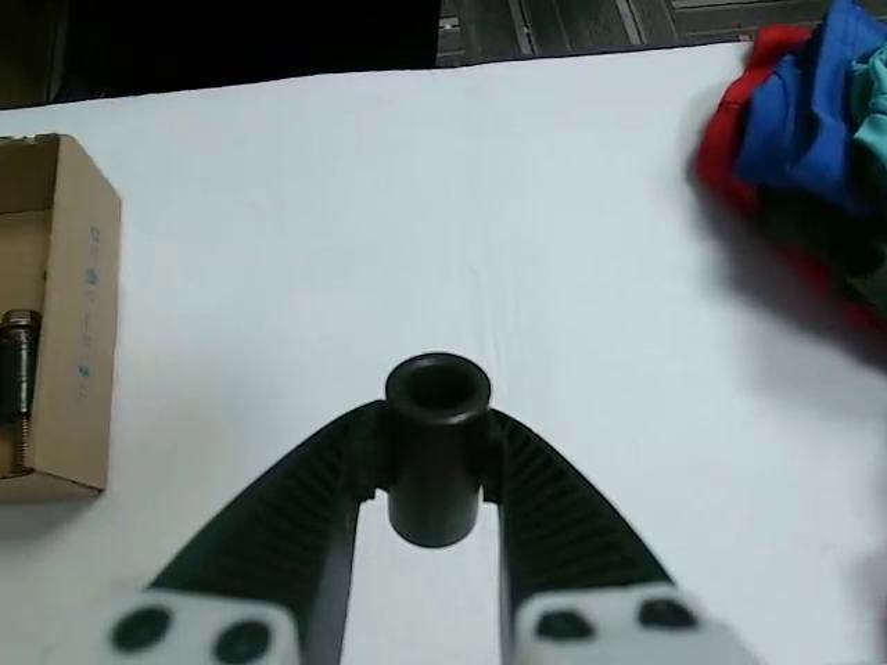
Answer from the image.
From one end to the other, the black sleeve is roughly 3.8 cm.
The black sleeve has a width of 2.0 cm.
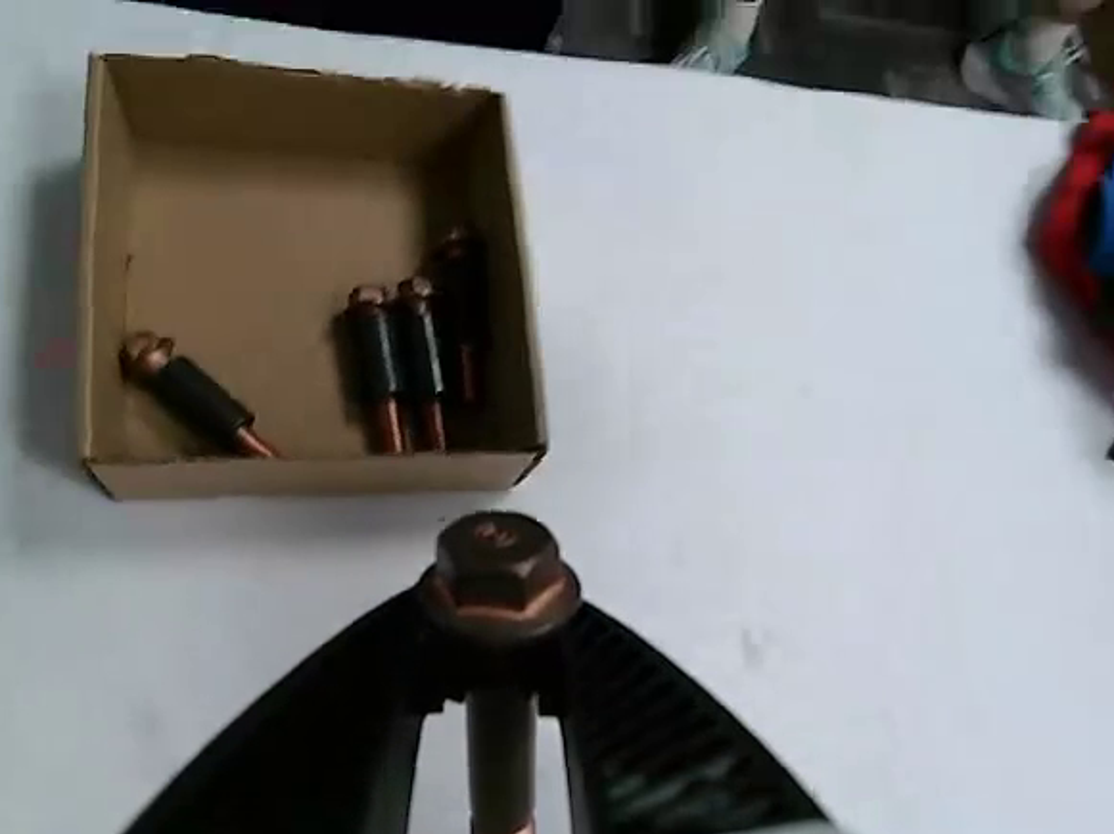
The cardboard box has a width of 15.1 cm.
